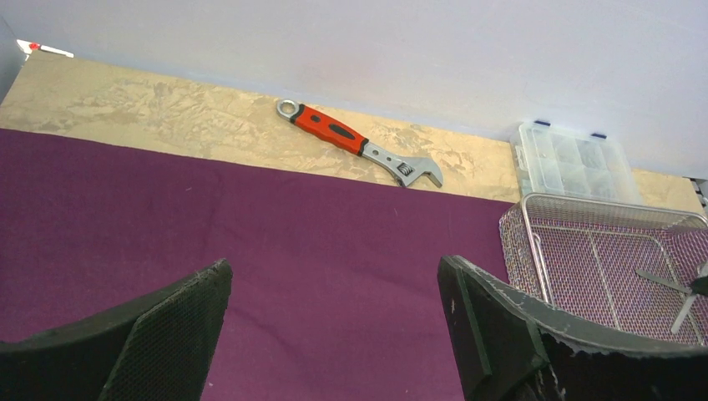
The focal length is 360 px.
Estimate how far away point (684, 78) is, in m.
0.500
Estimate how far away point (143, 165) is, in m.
0.412
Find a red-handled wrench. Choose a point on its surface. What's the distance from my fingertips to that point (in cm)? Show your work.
Where the fingertips would meet: at (340, 262), depth: about 14.8 cm
Red-handled wrench: at (407, 169), depth: about 50.2 cm
Ahead = object depth - fingertip depth = 50.2 - 14.8 = 35.4 cm
Right of the fingertips: about 7.4 cm
Down from the fingertips: about -7.2 cm
Total distance = sqrt(ahead^2 + right^2 + down^2) = sqrt(35.4^2 + 7.4^2 + (-7.2)^2) = 36.9 cm
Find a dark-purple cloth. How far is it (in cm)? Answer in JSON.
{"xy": [121, 216], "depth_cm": 38.3}
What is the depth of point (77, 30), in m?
0.430
